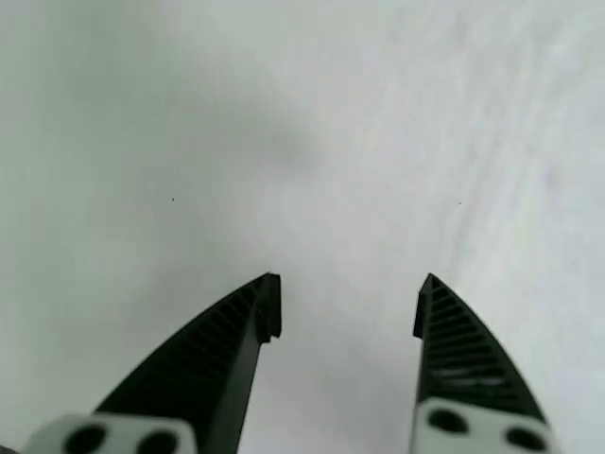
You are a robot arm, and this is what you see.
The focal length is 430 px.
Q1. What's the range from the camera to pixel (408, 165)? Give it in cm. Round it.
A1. 18cm

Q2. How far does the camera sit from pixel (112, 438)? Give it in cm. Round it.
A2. 7cm

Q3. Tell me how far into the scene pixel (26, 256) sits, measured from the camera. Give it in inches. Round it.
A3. 9in

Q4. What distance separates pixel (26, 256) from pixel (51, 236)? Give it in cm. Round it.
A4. 2cm

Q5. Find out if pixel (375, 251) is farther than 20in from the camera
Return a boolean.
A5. false

